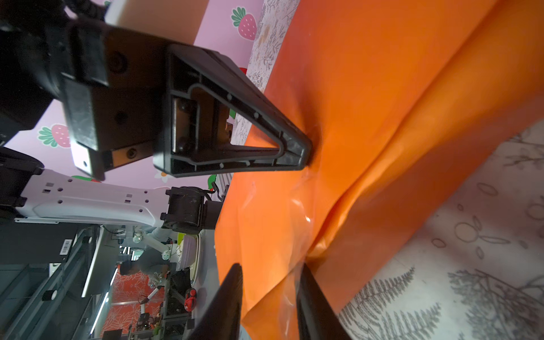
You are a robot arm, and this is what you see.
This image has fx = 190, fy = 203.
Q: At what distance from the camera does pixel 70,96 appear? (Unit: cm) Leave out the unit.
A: 7.8
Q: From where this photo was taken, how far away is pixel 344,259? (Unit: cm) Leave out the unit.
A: 9.5
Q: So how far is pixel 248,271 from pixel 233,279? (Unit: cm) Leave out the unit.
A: 6.5
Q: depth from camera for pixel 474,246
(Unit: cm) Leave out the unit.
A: 9.6
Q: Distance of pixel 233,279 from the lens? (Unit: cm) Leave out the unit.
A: 8.1
